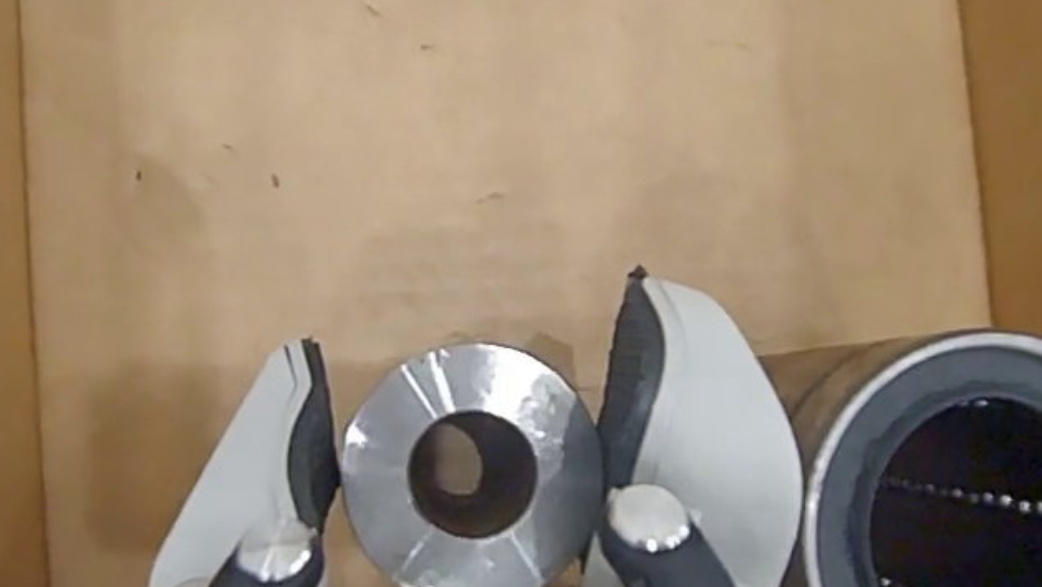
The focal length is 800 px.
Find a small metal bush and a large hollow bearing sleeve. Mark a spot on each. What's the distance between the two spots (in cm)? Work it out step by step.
Small metal bush: pixel (398, 496), depth ≈ 11.0 cm
Large hollow bearing sleeve: pixel (991, 557), depth ≈ 11.5 cm
Difference in the image plane ≈ 8.9 cm
Depth difference = 11.5 - 11.0 = 0.5 cm
Distance = √(difference in the image plane² + depth difference²) = √(8.9² + 0.5²) = 8.9 cm
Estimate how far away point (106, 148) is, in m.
0.160
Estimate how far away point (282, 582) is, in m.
0.086
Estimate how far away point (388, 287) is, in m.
0.164
